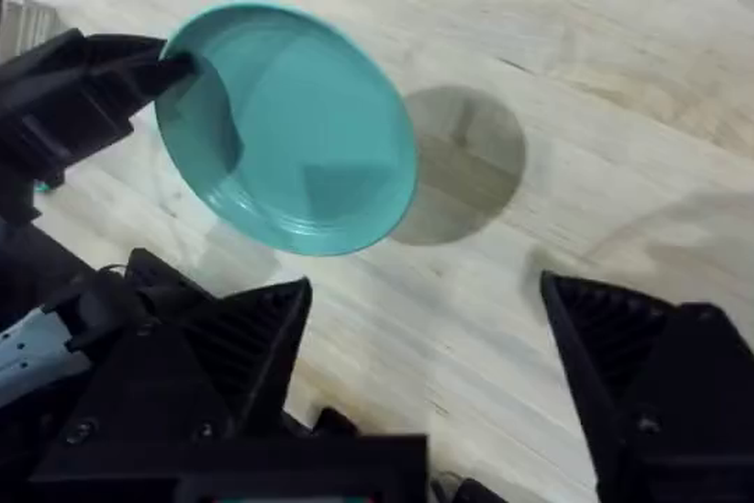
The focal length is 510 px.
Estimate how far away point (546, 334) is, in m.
0.478
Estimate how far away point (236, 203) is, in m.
0.384
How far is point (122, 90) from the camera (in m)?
0.274
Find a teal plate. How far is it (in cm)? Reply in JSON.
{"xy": [291, 139], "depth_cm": 34.3}
